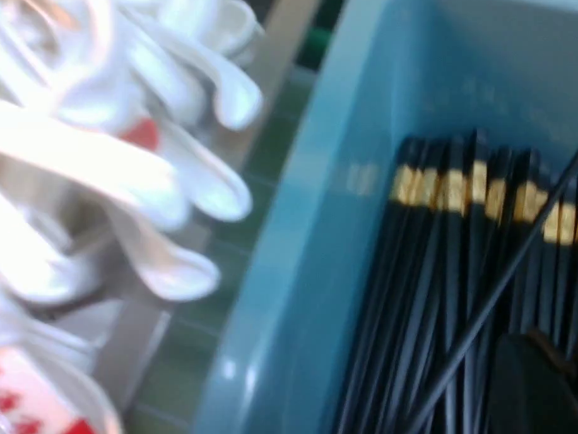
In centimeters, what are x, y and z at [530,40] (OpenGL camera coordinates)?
(10.1, 7.4, -23.4)

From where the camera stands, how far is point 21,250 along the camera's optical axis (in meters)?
0.147

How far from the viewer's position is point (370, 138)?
239mm

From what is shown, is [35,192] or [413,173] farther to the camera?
[413,173]

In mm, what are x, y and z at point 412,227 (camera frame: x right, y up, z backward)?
(58, -5, -265)

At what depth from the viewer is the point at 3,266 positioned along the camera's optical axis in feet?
0.478

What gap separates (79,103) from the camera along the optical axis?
6.17 inches

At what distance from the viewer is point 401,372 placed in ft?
0.765

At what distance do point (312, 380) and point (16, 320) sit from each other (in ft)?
0.350

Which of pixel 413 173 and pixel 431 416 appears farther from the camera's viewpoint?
pixel 413 173

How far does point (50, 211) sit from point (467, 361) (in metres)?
0.167

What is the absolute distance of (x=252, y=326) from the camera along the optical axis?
17.0 cm

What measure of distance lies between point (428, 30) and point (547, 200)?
0.313 ft

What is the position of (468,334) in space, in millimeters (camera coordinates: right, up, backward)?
(75, -49, -234)

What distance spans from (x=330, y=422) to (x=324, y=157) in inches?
4.33

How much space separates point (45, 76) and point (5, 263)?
49 mm

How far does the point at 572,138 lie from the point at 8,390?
0.798 feet

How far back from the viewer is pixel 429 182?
0.271m

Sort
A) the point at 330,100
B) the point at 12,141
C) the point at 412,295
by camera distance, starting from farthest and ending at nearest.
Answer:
the point at 412,295, the point at 330,100, the point at 12,141

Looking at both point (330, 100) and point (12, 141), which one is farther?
point (330, 100)

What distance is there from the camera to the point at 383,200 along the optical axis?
10.65 inches

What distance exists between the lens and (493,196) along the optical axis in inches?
10.34

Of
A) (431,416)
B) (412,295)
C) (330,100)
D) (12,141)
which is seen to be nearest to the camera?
(431,416)
